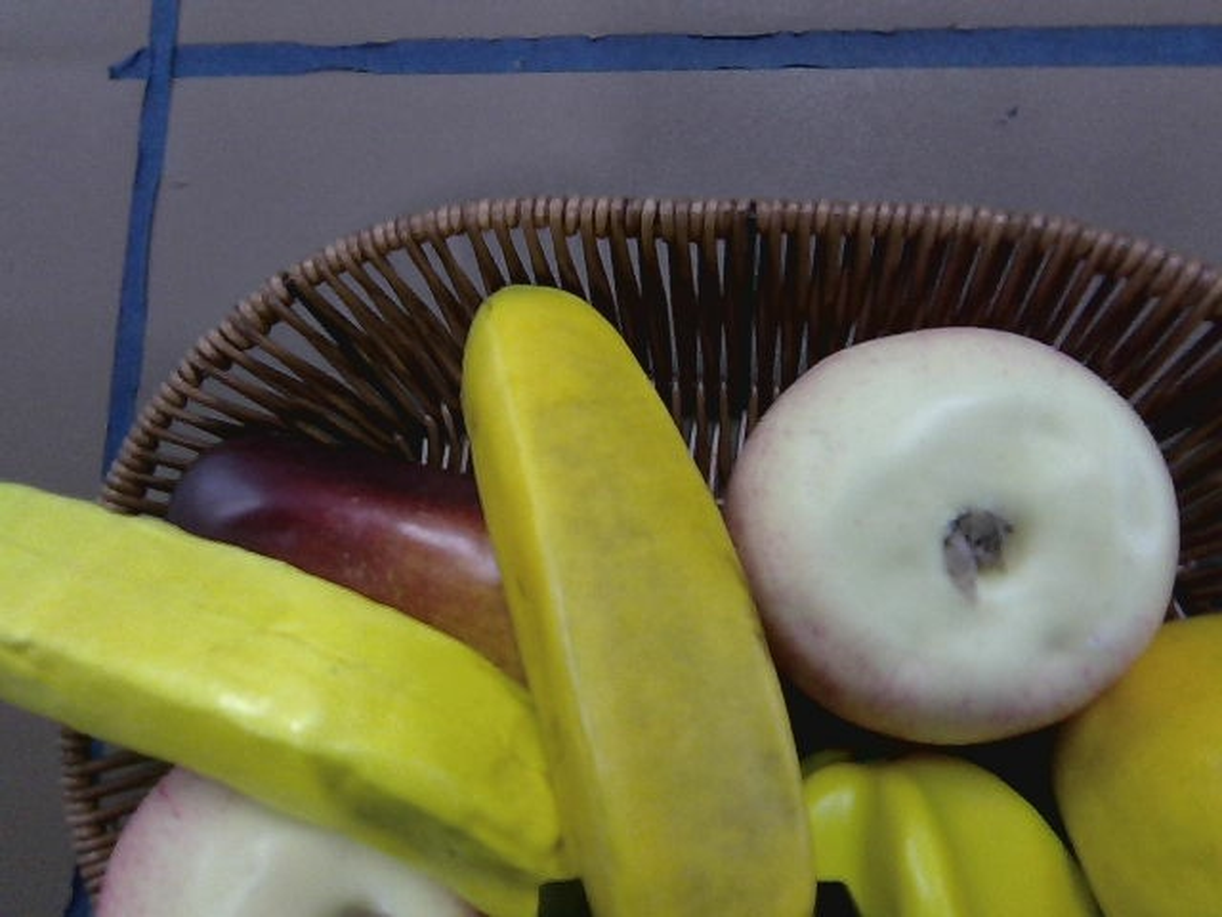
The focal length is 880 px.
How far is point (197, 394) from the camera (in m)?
0.211
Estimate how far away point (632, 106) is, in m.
0.238
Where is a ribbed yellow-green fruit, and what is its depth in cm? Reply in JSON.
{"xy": [652, 677], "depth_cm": 13.6}
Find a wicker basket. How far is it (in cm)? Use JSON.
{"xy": [728, 295], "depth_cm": 20.1}
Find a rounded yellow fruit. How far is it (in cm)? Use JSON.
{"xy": [1138, 755], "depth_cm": 14.7}
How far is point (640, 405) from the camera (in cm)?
17.1
